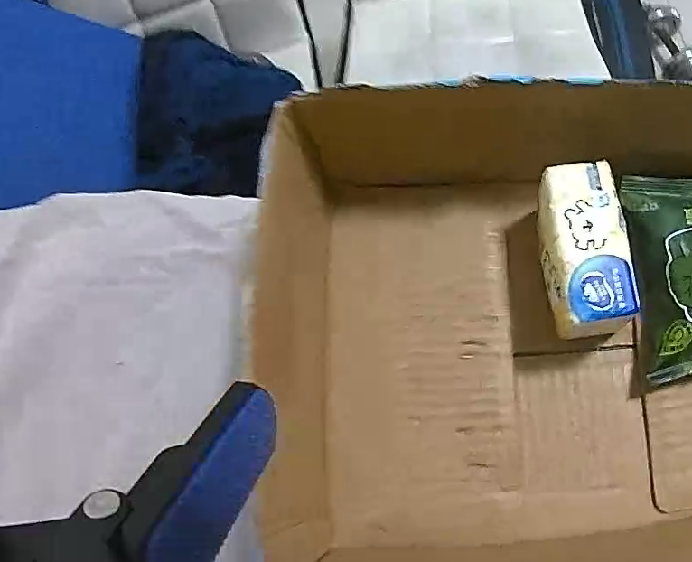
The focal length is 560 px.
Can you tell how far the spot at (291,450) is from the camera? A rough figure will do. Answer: 11 inches
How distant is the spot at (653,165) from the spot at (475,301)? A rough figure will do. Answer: 6 inches
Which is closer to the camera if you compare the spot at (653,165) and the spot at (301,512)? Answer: The spot at (301,512)
